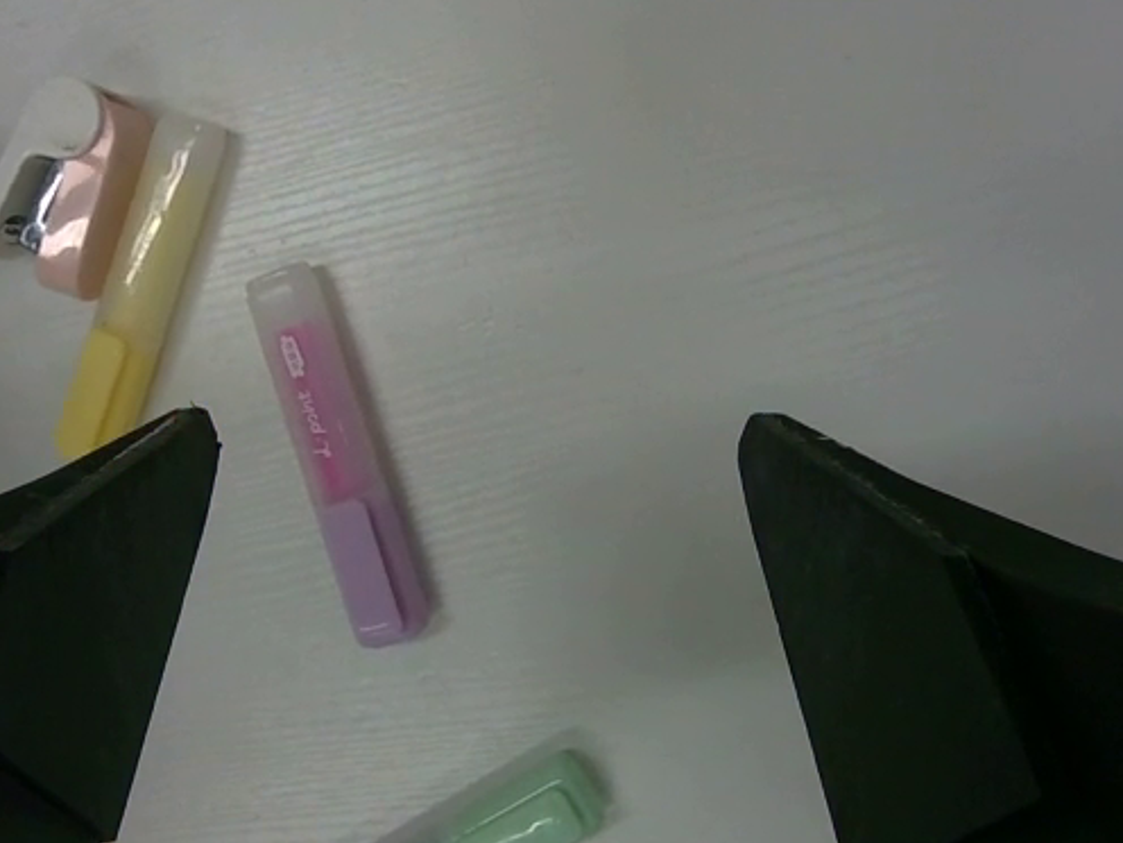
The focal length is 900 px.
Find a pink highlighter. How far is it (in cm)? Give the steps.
Position in the image: (340, 461)
Endpoints: (281, 268), (399, 639)
Span in pixels = √((399 - 281)² + (639 - 268)²) = 389 px
Physical span ≈ 11.5 cm
Distance = focal length · physical span / span in pixels = 900 · 11.5 / 389 = 26.6 cm
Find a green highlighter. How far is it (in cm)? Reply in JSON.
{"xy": [512, 814], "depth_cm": 25.1}
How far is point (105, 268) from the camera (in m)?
0.281
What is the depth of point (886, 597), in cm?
9.6
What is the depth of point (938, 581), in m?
0.085
